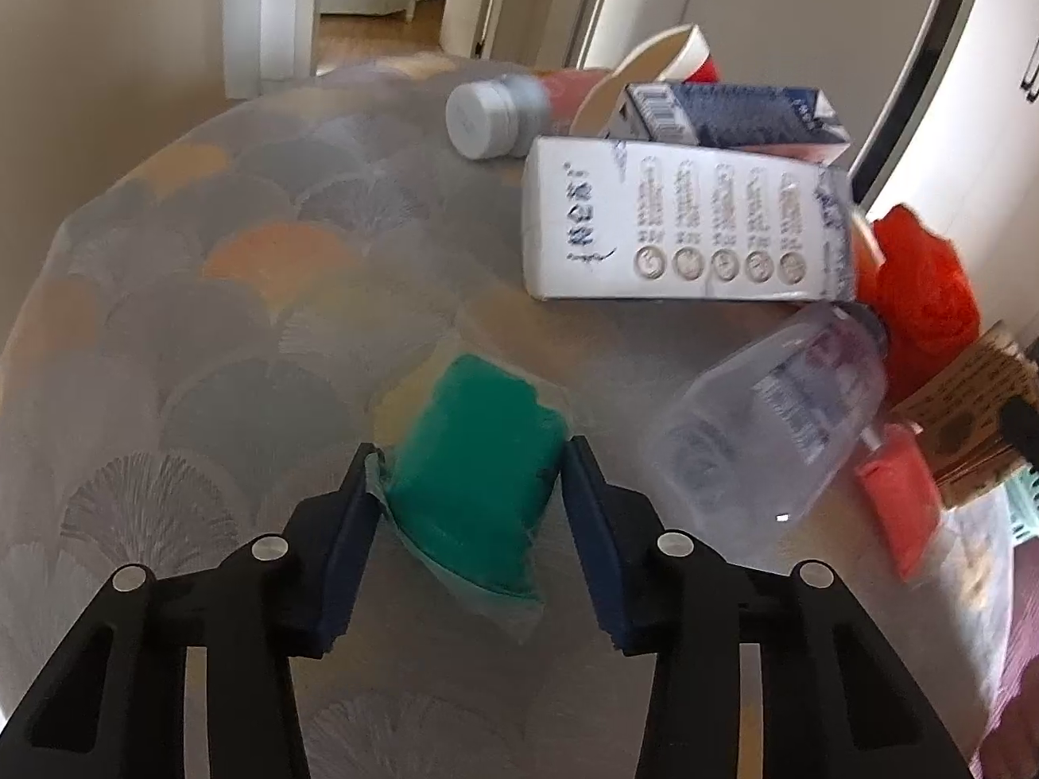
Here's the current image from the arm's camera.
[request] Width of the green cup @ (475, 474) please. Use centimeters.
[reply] I'd say 3.8 centimeters.
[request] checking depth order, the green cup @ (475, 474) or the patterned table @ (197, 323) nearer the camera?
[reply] That would be the green cup.
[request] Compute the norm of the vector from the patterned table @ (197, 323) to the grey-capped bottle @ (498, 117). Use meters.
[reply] Best guess: 0.165 meters.
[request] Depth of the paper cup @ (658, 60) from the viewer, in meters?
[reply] It's 0.190 meters away.
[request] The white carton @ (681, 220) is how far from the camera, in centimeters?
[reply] It's about 15.7 centimeters away.
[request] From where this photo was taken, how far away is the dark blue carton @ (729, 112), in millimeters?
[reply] It's roughly 188 millimeters from the lens.
